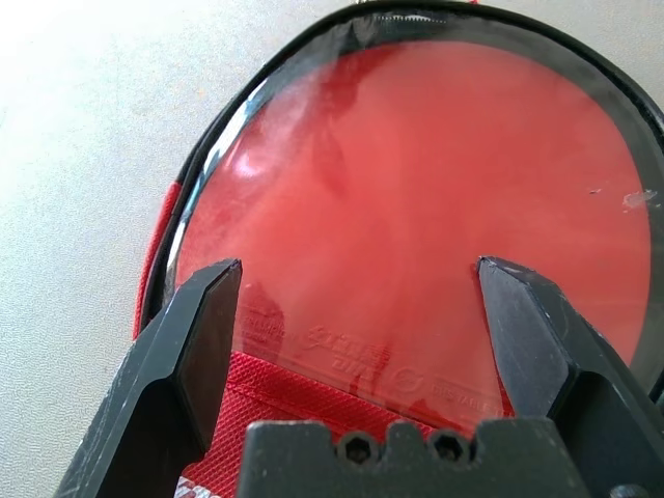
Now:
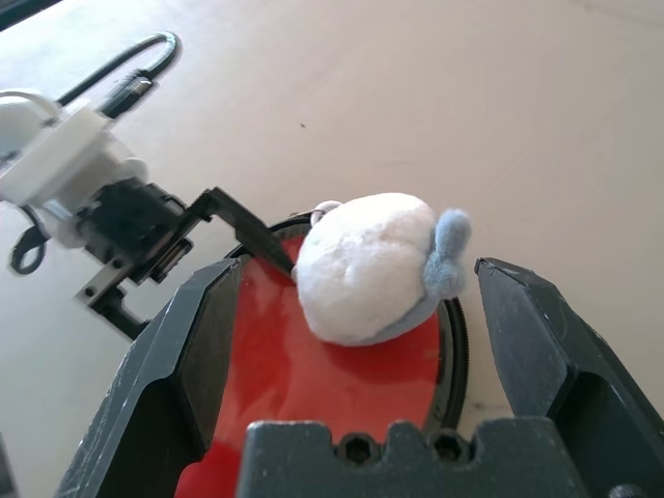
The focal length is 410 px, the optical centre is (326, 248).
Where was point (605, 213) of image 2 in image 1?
out of view
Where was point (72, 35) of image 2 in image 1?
out of view
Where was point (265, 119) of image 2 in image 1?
out of view
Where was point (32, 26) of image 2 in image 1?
out of view
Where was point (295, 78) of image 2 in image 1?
out of view
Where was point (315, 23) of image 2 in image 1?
out of view
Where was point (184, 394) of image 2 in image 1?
on the gripper
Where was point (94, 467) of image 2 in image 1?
on the gripper
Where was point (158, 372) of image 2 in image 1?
on the gripper
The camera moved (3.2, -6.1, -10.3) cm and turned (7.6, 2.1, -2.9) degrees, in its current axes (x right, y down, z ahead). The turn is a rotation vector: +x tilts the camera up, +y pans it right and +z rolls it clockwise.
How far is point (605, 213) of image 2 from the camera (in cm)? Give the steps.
Same point in image 1: out of view, so can't triangulate
Estimated depth ≈ 26.3 cm
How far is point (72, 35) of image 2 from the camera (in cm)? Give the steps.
Same point in image 1: out of view, so can't triangulate
Estimated depth ≈ 55.3 cm
